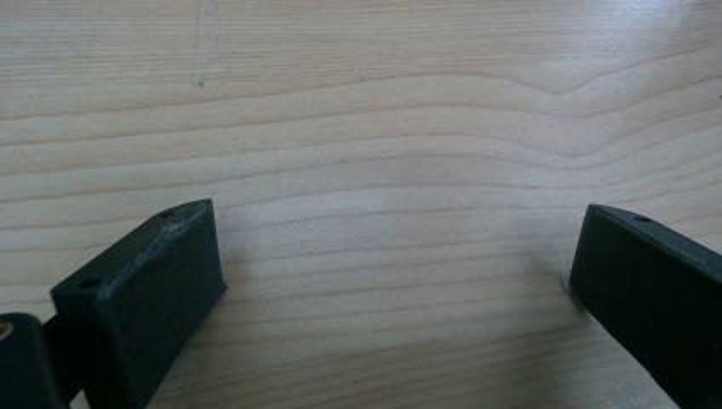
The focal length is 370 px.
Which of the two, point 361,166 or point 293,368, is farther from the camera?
point 361,166

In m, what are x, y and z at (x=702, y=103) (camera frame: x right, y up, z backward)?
(0.114, 0.034, -0.123)

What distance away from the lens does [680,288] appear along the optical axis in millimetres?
62

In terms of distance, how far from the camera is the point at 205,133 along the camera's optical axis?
0.383ft

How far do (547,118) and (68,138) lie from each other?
153 mm

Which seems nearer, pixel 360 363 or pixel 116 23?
pixel 360 363

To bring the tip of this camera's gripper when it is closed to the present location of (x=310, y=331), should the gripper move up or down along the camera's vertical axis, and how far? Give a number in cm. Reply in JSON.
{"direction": "down", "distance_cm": 2.4}

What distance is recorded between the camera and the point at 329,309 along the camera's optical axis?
9.4 cm

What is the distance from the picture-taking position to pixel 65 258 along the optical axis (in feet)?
0.327

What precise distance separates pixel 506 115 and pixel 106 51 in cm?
14.2

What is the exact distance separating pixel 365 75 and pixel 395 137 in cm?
2.7

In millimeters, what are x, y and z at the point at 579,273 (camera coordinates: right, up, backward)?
(53, -17, -90)

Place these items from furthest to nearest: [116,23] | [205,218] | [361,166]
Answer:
[116,23], [361,166], [205,218]

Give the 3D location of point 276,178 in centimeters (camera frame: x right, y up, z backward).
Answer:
(-2.5, 0.8, -11.0)

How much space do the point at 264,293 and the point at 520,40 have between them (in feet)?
0.409

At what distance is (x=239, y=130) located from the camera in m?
0.117

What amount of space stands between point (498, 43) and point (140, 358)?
14.2 cm

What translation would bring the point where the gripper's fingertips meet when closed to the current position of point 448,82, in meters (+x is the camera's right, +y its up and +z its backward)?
(0.020, 0.049, -0.013)

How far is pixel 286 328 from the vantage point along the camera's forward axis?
9.2 cm

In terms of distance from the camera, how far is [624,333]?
0.073 meters

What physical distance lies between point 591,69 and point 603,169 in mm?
41

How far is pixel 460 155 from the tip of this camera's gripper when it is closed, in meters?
0.031

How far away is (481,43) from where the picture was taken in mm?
134

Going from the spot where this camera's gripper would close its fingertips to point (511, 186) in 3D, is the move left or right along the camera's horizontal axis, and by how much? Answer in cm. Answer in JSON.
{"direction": "right", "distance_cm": 3.5}

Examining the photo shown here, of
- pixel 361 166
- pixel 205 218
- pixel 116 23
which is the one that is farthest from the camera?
pixel 116 23

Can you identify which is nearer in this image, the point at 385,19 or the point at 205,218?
the point at 205,218

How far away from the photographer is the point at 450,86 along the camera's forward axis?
125 millimetres
